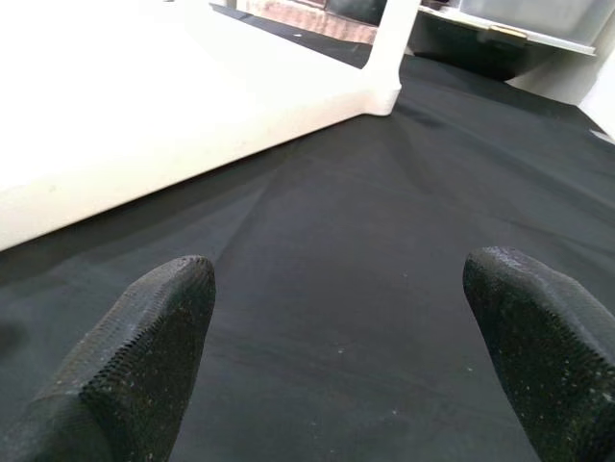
am i right that the spot at pixel 260,283 is further from camera than the spot at pixel 412,246 Answer: no
How far is the spot at pixel 375,206 from where the picture was taken? Answer: 12.2 in
Estimate the real-world distance between the spot at pixel 600,179 and the spot at pixel 360,21. Answer: 34.6 in
Is the spot at pixel 600,179 more distant from the camera than 30 in? Answer: no
